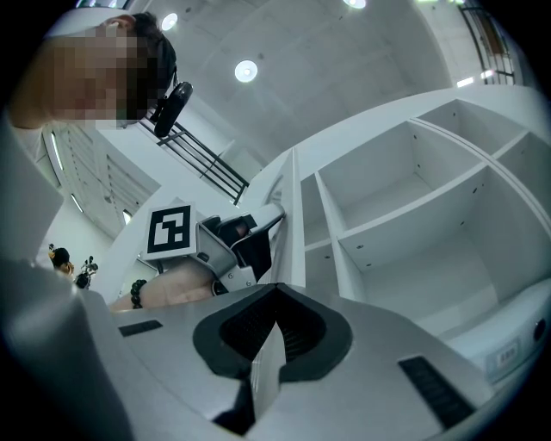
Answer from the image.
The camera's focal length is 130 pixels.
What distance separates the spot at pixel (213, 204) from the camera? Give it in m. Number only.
1.589
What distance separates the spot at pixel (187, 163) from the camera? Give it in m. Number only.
1.662
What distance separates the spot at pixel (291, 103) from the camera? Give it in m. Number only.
2.929
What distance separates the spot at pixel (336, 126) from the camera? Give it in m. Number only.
1.252
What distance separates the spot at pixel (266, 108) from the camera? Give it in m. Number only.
3.043
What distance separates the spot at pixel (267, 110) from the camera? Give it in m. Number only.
3.095
